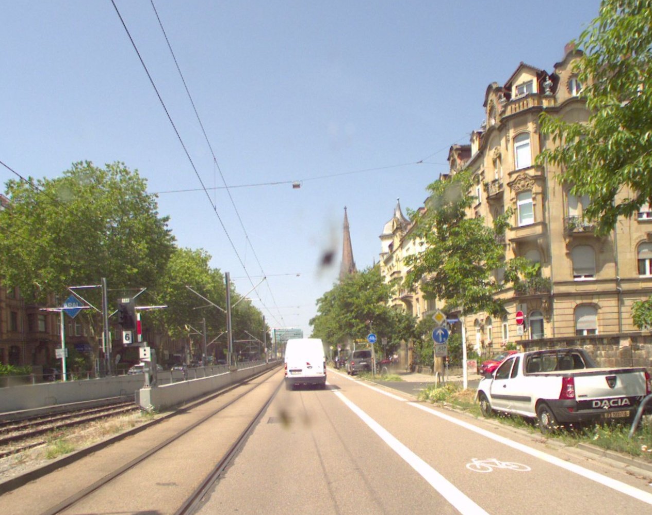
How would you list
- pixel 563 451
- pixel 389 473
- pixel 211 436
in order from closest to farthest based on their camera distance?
1. pixel 389 473
2. pixel 563 451
3. pixel 211 436

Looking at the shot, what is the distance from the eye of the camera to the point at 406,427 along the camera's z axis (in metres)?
10.5

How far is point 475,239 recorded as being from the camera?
16.6m

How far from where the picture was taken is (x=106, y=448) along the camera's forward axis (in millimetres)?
8202

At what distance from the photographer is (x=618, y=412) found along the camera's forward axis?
8507mm

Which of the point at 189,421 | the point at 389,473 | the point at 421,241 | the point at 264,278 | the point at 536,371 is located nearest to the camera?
the point at 389,473

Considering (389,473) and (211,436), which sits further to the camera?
(211,436)

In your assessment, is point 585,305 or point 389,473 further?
point 585,305

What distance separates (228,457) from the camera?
727 centimetres

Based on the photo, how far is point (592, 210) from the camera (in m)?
7.73

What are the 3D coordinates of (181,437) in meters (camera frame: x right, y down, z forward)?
(-2.90, 3.53, 9.39)

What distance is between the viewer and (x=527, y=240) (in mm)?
33542

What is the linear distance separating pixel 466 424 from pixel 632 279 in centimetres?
2709

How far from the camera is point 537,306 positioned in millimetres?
32740

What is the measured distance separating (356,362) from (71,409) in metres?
22.2

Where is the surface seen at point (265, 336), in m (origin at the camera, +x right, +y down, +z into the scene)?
(-8.06, 10.28, 64.95)

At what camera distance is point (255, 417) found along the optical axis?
12820 millimetres

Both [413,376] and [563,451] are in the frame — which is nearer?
[563,451]

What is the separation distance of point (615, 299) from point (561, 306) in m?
3.38

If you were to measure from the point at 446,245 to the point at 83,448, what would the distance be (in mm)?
11985

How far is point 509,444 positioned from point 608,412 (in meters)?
1.77

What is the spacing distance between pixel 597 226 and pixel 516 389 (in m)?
4.23

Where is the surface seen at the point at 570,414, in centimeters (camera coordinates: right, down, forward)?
(413, 264, 838)
